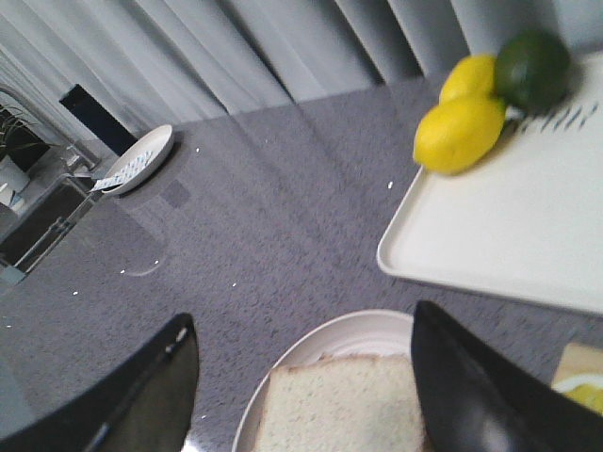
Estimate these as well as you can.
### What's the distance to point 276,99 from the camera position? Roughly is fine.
Roughly 0.87 m.

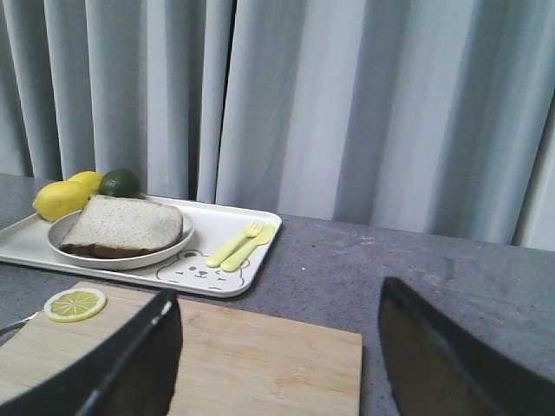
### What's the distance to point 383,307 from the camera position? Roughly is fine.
Roughly 0.11 m.

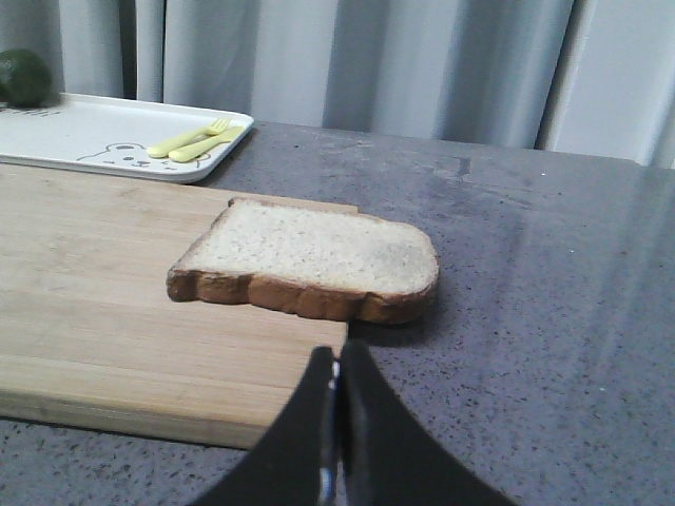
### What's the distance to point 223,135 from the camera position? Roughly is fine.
Roughly 0.61 m.

